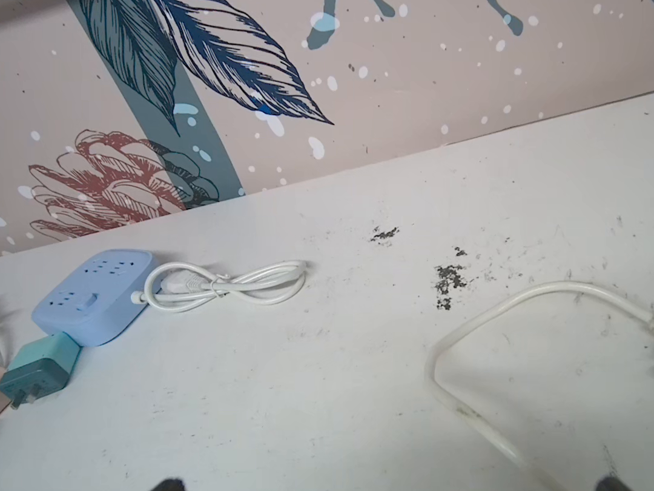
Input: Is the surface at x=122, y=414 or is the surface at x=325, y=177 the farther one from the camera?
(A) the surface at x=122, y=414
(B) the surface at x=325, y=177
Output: (B)
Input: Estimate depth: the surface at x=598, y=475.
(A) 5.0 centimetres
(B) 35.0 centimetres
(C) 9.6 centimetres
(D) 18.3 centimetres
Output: (D)
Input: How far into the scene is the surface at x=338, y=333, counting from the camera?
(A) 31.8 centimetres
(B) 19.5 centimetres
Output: (A)
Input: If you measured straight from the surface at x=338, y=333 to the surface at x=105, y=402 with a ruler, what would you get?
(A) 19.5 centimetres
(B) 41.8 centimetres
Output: (A)
